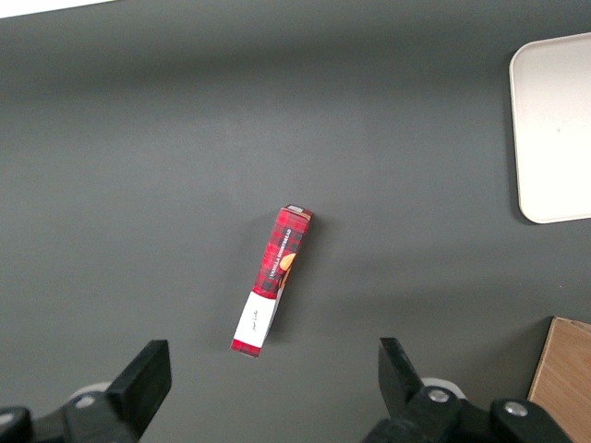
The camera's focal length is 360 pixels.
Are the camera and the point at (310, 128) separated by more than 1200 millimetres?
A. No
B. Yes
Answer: A.
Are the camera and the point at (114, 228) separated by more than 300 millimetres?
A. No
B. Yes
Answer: B.
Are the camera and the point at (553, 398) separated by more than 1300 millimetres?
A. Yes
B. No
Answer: B.
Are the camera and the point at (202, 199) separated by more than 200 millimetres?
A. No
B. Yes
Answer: B.
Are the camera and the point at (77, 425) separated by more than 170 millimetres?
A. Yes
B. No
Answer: B.
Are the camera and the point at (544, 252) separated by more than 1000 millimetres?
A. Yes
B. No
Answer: B.
